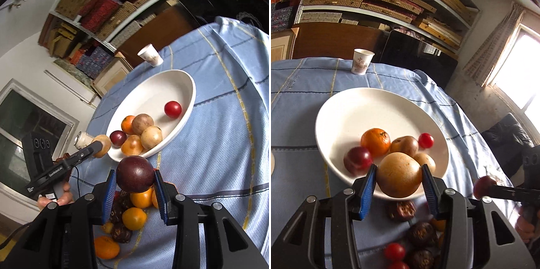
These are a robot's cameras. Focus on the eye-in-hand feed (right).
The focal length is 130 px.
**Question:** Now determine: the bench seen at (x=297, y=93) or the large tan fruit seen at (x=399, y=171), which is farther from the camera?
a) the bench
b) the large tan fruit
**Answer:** a) the bench

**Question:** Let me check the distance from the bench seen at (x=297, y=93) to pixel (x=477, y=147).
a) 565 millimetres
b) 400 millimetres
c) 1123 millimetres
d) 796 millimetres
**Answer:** a) 565 millimetres

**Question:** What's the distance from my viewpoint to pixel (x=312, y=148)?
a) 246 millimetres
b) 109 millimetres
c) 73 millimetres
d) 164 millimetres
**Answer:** d) 164 millimetres

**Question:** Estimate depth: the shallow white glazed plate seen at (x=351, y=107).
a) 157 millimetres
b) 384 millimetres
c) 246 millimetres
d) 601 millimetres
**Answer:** c) 246 millimetres

